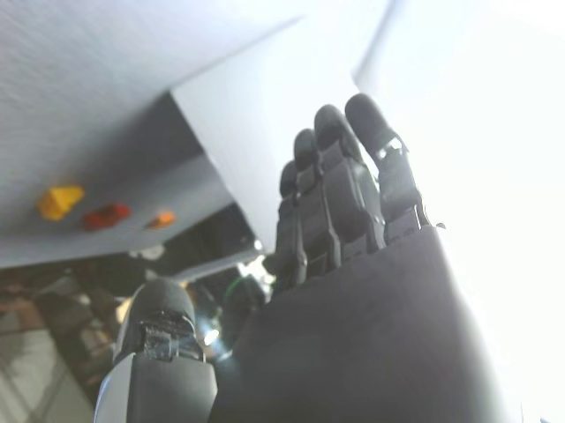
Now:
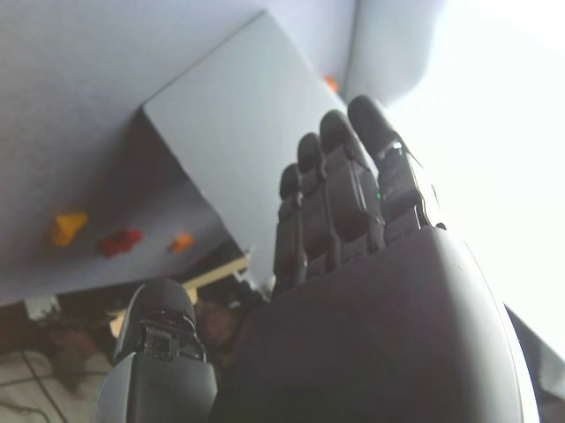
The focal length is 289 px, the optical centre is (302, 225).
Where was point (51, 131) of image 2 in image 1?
[72, 105]
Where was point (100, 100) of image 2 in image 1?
[130, 78]
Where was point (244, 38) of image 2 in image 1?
[285, 34]
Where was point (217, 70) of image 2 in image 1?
[254, 63]
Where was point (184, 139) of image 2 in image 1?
[213, 131]
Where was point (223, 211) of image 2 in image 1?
[248, 210]
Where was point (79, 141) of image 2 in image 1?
[97, 116]
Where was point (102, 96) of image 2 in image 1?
[133, 74]
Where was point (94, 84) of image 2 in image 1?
[130, 61]
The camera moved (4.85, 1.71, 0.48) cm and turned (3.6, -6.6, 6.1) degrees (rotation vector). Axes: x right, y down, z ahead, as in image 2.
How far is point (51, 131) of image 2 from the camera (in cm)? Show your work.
In image 1: (72, 105)
Lens distortion: small
With the camera's turn undone = (72, 105) rotated by (-3.6, 6.6, -6.1) degrees = (117, 155)
Parallax in x = 117 − 51 = 66 px
Pixels from centre = 117 − 302 = -185 px
Depth = (focal length × move right − pixels from centre × move ahead) / parallax = (289 × 4.85 − (-185) × 0.48) / 66 = (1401.65 − (-88.8)) / 66 = 1490.45 / 66 = 22.6 cm
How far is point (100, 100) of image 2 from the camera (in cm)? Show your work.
In image 1: (130, 78)
Lens distortion: small
With the camera's turn undone = (130, 78) rotated by (-3.6, 6.6, -6.1) degrees = (164, 124)
Parallax in x = 164 − 100 = 64 px
Pixels from centre = 164 − 302 = -138 px
Depth = (focal length × move right − pixels from centre × move ahead) / parallax = (289 × 4.85 − (-138) × 0.48) / 64 = (1401.65 − (-66.24)) / 64 = 1467.89 / 64 = 22.9 cm
